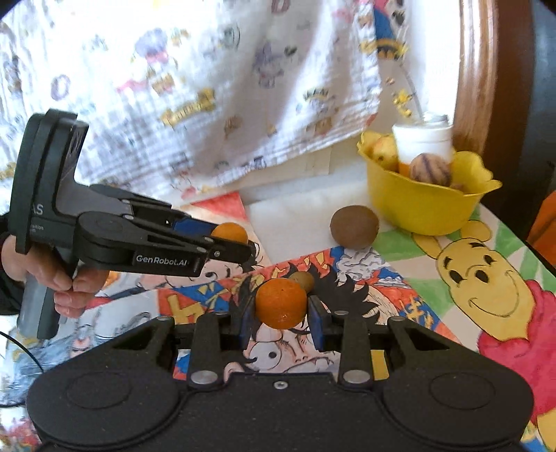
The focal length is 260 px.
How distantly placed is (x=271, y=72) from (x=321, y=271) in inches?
10.27

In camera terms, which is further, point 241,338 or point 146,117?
point 146,117

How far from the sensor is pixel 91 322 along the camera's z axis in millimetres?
231

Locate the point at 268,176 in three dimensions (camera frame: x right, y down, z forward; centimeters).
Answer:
(-1.9, -9.7, 39.1)

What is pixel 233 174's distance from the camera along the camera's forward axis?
35.1 cm

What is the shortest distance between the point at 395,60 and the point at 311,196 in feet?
0.909

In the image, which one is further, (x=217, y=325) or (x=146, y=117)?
(x=146, y=117)

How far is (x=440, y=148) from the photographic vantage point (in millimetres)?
257

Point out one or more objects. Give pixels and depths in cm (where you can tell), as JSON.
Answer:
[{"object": "yellow bowl", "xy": [420, 205], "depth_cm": 27.5}, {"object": "striped fruit", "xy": [430, 170], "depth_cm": 23.9}, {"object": "apple", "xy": [384, 153], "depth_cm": 33.8}, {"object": "white jar", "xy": [422, 141], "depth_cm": 26.1}, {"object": "brown kiwi", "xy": [353, 226], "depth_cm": 29.7}, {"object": "small tan fruit", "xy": [303, 279]}]

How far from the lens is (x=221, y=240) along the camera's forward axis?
20.1 cm

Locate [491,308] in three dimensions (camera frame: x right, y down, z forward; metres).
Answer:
(0.247, 0.081, 0.222)

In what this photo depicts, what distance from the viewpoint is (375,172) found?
0.999 ft

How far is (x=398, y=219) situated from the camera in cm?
31.9

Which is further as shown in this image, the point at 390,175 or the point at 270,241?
the point at 270,241

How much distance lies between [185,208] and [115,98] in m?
0.201

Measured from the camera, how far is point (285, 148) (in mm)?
350

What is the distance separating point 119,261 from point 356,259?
10.06 inches

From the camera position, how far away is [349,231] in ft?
0.983
